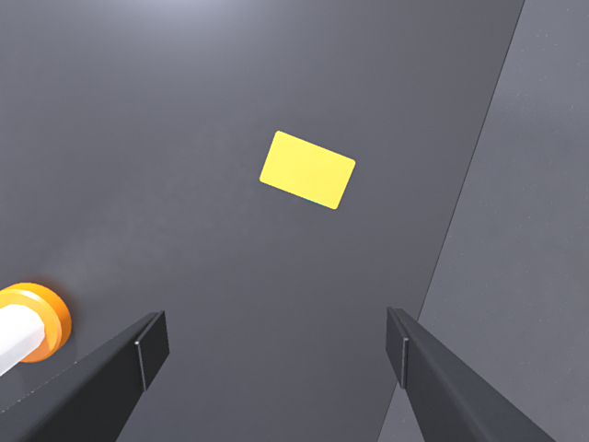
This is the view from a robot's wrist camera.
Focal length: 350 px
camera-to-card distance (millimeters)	357
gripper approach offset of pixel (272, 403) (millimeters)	254
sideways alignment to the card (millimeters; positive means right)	+14
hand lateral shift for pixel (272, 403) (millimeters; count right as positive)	-25
